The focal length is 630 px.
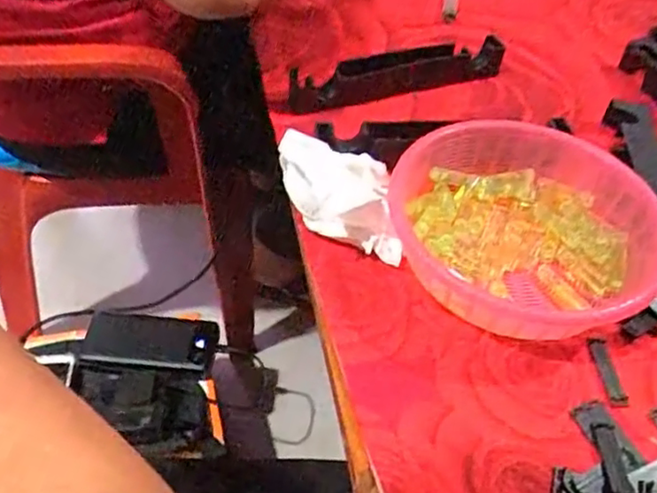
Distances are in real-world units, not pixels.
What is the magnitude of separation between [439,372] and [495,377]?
0.105 ft

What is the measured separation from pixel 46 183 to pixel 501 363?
54.5cm

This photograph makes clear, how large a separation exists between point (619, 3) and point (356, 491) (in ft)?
2.048

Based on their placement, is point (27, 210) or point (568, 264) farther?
point (27, 210)

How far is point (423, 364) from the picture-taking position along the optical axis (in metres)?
0.367

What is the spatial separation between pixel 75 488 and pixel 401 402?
19.6 cm

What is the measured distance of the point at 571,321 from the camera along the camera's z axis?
344 mm

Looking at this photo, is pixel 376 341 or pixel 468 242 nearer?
pixel 376 341

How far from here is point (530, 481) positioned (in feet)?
1.072

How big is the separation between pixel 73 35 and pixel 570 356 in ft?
1.657

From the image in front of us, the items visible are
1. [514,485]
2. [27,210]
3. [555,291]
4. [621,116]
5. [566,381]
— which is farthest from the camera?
[27,210]

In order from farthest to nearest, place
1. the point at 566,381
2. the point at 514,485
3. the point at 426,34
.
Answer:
the point at 426,34 > the point at 566,381 > the point at 514,485

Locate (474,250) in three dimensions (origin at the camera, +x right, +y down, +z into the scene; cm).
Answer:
(9.7, 0.3, 42.2)

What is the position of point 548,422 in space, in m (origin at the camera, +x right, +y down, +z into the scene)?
(0.121, 0.097, 0.349)

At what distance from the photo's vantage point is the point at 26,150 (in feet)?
2.171

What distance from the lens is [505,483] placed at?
32.5 cm

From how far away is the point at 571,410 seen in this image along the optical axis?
355 millimetres

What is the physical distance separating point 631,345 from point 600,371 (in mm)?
35

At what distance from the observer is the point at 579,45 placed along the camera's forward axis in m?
0.702

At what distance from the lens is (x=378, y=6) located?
65.1 cm

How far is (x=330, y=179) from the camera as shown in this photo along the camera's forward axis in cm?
37.8

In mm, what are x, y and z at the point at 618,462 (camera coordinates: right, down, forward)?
(153, 114, 336)
